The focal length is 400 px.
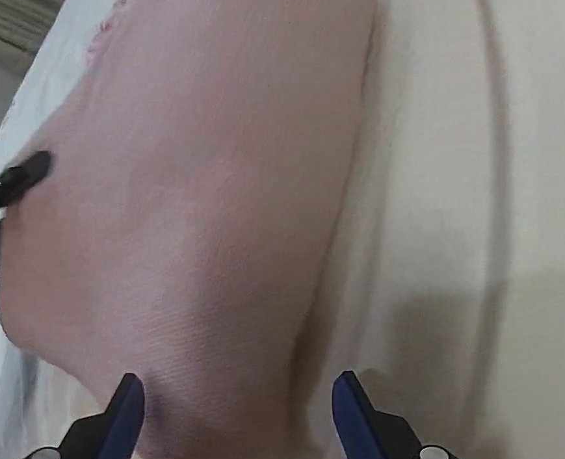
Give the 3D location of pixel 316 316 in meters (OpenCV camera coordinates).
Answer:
(0.014, 0.034, 0.153)

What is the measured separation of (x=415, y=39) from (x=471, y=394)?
150mm

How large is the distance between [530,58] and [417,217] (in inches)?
3.29

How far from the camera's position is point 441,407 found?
0.115m

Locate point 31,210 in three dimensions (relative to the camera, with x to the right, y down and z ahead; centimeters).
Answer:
(-15.8, -1.6, 21.7)

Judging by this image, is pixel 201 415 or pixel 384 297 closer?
pixel 201 415

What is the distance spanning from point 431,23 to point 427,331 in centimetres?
13.8

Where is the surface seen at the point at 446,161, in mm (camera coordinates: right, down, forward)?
(61, -26, 137)

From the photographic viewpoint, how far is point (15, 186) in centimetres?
22.1

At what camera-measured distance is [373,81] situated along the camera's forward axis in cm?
16.9

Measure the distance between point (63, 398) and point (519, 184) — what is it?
0.995ft

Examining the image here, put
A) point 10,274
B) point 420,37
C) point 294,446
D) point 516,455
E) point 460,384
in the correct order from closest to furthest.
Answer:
point 516,455
point 460,384
point 294,446
point 420,37
point 10,274

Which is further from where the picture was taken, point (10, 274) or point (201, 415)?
point (10, 274)

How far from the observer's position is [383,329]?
138 mm

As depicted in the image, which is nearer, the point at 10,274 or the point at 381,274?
the point at 381,274

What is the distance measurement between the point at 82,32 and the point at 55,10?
30.80 inches

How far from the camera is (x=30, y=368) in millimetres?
289

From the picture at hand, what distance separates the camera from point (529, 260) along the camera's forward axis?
115 mm

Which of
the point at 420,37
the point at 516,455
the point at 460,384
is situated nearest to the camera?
the point at 516,455

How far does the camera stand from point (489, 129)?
12.9 centimetres

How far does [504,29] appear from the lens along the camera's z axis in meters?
0.134

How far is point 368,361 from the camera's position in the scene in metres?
0.137

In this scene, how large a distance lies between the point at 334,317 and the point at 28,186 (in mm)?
212
